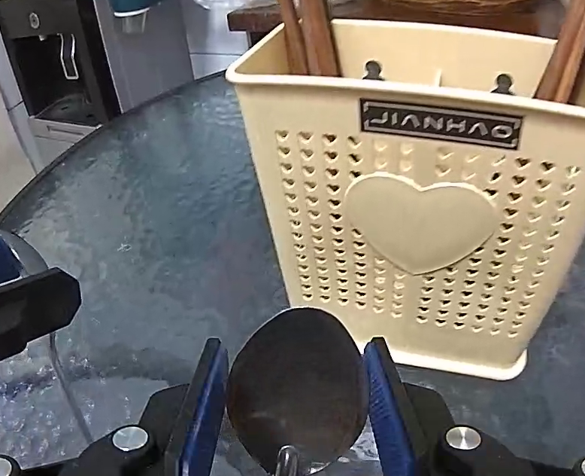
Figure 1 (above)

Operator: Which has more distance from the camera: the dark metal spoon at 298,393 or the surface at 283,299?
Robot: surface at 283,299
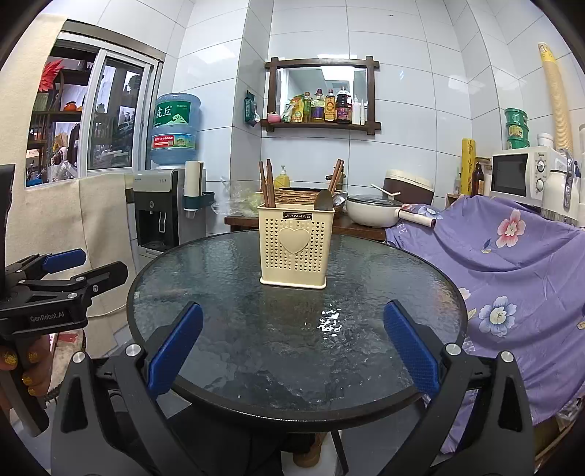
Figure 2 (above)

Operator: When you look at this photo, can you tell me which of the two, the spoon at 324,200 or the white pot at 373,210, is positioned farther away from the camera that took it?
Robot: white pot
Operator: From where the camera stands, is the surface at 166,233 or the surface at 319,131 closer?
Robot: surface at 166,233
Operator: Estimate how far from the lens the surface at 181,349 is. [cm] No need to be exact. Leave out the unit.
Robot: 8
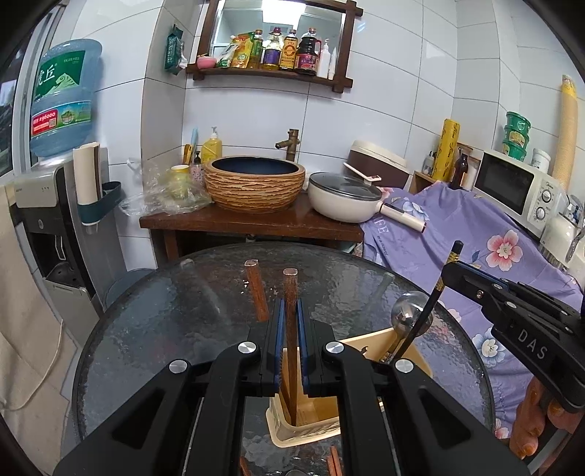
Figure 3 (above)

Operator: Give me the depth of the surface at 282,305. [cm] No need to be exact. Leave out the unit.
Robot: 11
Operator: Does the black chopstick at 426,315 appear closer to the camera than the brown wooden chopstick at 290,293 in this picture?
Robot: No.
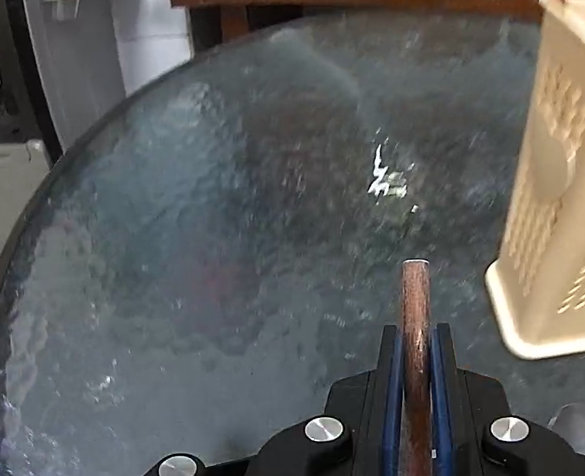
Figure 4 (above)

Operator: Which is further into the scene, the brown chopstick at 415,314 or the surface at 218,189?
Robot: surface at 218,189
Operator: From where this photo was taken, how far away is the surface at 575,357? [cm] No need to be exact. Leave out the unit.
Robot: 20
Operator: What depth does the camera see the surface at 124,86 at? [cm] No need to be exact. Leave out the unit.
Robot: 93
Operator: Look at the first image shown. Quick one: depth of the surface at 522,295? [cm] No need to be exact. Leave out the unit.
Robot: 18
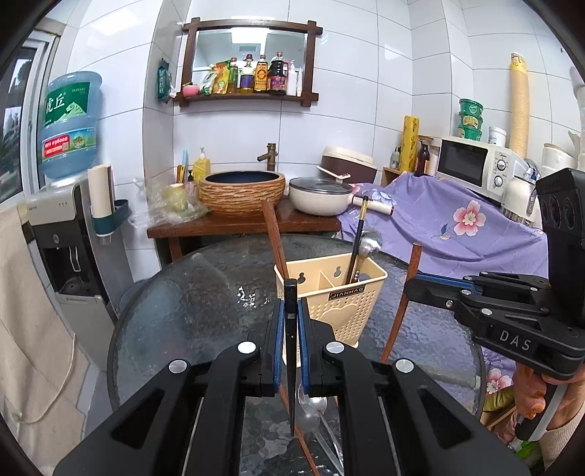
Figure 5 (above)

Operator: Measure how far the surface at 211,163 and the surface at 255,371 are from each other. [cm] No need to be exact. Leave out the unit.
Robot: 123
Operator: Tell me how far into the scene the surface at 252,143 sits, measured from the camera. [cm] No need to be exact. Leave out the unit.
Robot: 111
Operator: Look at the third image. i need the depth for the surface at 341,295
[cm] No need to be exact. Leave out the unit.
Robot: 47
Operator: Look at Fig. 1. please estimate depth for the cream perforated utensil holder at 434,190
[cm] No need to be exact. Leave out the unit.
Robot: 16
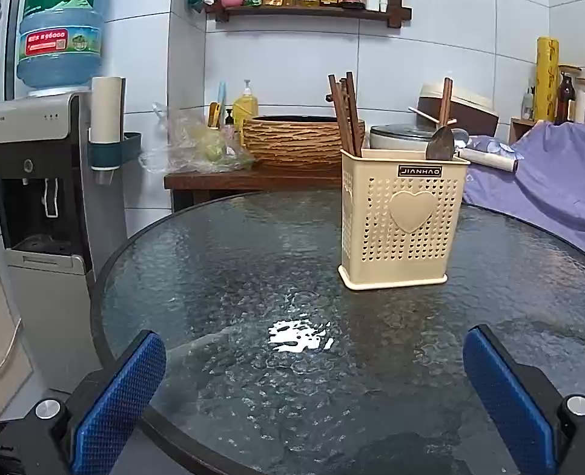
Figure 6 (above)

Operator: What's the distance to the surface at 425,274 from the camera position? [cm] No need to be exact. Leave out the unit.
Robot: 44
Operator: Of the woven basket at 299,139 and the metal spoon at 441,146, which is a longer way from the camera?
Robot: woven basket
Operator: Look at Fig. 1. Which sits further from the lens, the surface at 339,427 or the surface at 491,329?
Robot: surface at 491,329
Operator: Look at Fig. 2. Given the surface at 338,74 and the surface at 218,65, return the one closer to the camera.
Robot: surface at 218,65
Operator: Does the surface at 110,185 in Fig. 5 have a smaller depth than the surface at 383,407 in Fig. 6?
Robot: No.
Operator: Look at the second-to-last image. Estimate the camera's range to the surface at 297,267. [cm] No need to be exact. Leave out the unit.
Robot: 31
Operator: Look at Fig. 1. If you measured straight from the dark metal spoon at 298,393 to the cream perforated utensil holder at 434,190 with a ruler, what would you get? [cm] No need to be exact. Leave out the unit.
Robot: 9
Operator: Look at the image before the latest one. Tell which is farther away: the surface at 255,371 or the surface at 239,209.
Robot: surface at 239,209
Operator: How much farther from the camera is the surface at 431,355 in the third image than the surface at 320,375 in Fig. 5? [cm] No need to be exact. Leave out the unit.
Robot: 27
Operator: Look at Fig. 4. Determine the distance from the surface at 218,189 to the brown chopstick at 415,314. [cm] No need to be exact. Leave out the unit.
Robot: 22
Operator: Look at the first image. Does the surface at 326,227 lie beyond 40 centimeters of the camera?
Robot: No.
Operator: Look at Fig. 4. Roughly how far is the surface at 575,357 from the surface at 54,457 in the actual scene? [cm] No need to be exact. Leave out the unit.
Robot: 26
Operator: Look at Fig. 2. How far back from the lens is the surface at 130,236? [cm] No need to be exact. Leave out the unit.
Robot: 102
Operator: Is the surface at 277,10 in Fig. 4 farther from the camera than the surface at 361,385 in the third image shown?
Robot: Yes.
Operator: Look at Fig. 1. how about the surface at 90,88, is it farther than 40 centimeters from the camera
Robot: Yes.
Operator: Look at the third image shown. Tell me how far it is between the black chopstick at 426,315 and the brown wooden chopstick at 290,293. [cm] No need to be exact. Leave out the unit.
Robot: 12
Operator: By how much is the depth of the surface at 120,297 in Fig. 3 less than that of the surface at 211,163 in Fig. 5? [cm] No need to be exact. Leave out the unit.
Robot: 76
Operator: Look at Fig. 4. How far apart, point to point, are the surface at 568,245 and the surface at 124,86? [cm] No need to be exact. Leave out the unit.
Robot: 96
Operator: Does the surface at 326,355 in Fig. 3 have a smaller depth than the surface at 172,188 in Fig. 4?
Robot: Yes.
